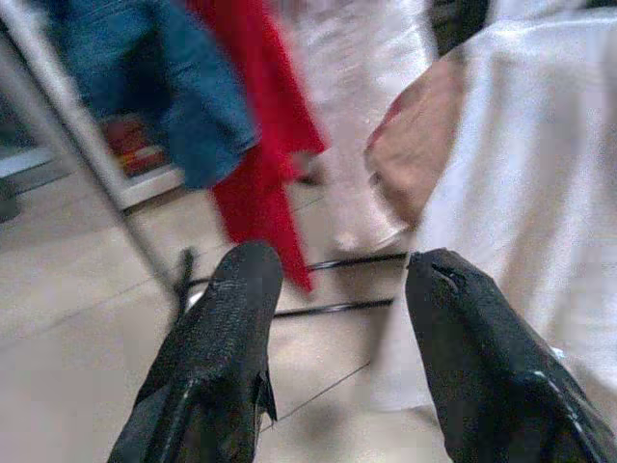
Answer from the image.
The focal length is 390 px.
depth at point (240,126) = 49 centimetres.
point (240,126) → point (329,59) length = 17 centimetres.
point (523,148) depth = 27 centimetres.
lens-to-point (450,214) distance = 32 centimetres.
